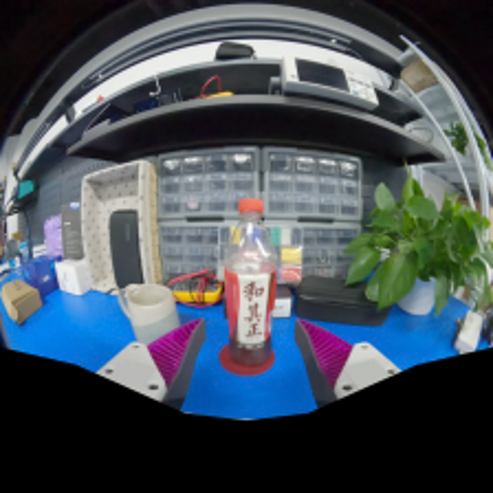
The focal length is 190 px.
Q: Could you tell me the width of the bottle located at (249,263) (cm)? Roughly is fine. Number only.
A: 5
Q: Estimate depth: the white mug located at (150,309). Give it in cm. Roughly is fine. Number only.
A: 22
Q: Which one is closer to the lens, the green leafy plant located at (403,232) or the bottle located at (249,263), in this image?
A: bottle
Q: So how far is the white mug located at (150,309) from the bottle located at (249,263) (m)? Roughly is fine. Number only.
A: 0.15
